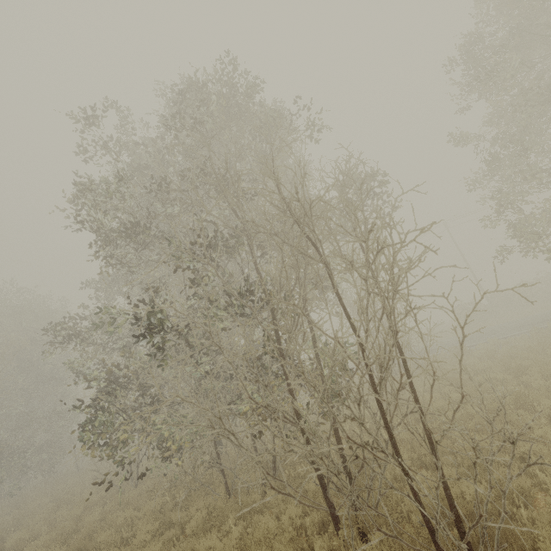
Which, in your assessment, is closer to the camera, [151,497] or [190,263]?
[190,263]

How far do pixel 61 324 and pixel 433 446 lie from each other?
13.5m

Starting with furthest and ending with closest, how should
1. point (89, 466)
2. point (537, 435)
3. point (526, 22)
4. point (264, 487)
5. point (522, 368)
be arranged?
point (89, 466) > point (526, 22) > point (522, 368) > point (264, 487) > point (537, 435)

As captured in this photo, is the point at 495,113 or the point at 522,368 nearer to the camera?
the point at 522,368

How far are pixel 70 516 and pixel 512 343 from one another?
22.7 meters

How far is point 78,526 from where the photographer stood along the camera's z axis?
9977 mm

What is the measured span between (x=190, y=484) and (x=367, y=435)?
21.0ft

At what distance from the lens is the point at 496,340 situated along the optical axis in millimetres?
16500

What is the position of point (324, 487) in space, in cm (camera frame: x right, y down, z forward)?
(91, 398, 517)

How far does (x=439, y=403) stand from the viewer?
31.2 ft

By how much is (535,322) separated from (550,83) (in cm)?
1515

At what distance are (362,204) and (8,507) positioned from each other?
26.4m

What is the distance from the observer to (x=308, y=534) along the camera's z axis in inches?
221

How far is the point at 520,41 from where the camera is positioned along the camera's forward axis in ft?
38.8

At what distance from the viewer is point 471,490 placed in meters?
4.92

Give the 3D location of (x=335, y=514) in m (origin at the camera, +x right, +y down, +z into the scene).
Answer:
(1.09, 4.36, 5.02)

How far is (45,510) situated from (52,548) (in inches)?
299

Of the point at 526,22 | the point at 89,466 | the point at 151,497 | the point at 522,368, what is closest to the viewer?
the point at 522,368

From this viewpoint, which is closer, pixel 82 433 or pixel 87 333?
pixel 82 433

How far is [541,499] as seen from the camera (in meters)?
4.86

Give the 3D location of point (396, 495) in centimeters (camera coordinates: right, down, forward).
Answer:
(249, 453, 567)

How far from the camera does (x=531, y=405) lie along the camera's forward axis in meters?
7.71

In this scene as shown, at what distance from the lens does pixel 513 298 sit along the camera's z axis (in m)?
27.9
